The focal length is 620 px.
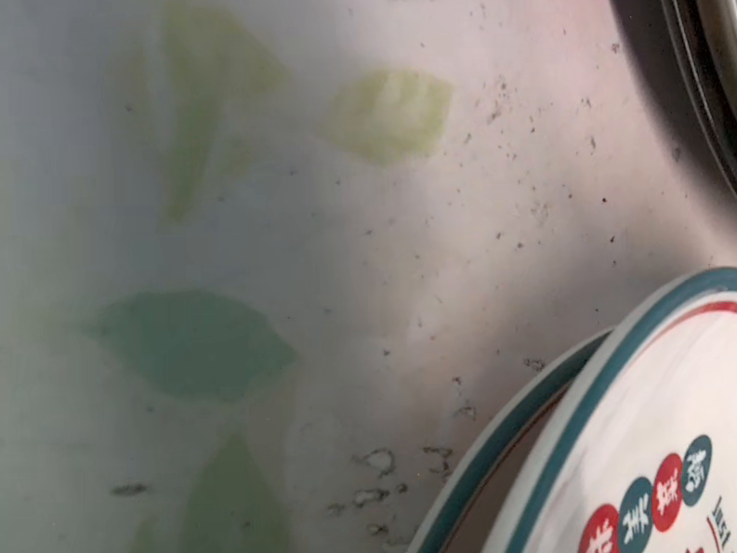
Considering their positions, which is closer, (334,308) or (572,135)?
(334,308)

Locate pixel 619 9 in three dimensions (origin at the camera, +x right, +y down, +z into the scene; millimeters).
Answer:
(68, -67, 170)

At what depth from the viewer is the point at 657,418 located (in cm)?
12.6

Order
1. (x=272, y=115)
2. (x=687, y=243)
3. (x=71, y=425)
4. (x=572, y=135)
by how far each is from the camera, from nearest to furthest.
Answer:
(x=71, y=425)
(x=272, y=115)
(x=572, y=135)
(x=687, y=243)

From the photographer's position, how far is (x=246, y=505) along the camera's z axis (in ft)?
0.34

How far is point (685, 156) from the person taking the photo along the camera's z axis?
18.6 centimetres

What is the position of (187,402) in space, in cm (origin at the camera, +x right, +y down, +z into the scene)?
(-2.5, 1.8, 10.2)

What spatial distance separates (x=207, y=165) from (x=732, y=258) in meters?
0.18

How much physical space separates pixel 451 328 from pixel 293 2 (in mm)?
59

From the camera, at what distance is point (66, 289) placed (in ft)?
0.32

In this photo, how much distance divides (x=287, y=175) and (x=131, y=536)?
5.6 cm

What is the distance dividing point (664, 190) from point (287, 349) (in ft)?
0.41

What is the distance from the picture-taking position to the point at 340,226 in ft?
0.39

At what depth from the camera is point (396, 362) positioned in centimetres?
12.2

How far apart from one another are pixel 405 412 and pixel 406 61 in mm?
62

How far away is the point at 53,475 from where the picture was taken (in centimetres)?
9.3

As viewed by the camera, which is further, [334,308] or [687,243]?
[687,243]

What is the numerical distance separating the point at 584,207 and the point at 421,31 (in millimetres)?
56

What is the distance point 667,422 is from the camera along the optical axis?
0.13 metres

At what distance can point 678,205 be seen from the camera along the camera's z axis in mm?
182

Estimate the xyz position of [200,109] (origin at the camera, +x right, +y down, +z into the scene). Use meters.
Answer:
(-0.023, -0.022, 0.109)

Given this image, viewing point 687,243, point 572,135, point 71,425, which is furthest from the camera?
point 687,243

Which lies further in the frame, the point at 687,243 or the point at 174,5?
the point at 687,243
